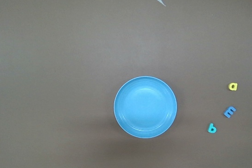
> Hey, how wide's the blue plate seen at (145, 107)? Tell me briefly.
Around 8 in, I'd say.
